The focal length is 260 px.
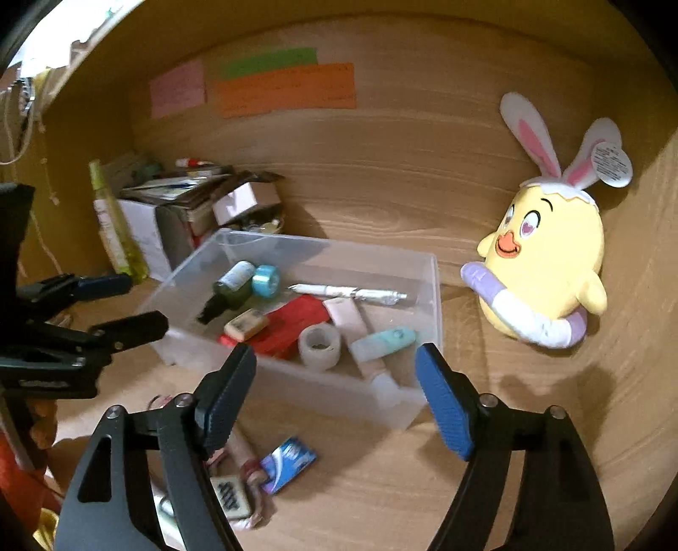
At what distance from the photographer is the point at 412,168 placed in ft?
0.99

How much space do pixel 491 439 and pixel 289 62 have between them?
0.40 metres

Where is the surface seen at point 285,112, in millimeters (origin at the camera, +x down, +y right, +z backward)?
(-231, -66, -299)

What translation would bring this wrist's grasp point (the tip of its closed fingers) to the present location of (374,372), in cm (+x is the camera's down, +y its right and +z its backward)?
(4.2, 3.4, -8.5)

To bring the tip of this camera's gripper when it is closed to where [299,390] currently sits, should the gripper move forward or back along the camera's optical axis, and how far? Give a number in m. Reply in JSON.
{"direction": "forward", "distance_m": 0.051}

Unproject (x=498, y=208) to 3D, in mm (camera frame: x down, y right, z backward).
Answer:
(-98, 222, -292)

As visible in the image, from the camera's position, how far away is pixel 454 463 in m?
0.16

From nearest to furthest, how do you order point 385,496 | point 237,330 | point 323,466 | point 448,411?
point 448,411 → point 385,496 → point 323,466 → point 237,330

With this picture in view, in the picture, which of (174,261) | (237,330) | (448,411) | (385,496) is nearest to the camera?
(448,411)

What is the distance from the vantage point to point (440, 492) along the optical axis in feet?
0.46

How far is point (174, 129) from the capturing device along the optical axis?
34.9 centimetres

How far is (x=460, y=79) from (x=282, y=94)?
9.06 inches

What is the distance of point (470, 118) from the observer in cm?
23.7

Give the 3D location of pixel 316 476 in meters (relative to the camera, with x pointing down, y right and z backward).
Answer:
(0.149, -0.014, -0.160)

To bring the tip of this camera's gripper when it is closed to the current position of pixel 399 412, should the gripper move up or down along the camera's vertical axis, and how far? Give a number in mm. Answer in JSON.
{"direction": "down", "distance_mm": 58}

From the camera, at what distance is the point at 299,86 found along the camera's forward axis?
27.2 centimetres

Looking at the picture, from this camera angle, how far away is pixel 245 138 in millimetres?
337

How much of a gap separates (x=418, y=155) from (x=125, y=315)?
464mm

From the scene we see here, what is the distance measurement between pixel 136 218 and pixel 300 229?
25.8 centimetres

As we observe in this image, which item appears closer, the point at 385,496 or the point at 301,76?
the point at 385,496

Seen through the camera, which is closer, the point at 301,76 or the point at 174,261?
the point at 301,76

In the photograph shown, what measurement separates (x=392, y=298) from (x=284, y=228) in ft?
0.72

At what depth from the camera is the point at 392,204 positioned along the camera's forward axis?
34.3 centimetres

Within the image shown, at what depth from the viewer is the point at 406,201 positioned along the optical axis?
13.14 inches

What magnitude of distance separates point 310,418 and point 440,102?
36.3cm

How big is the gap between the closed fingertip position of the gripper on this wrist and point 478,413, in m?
0.08

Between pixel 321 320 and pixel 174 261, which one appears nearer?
pixel 321 320
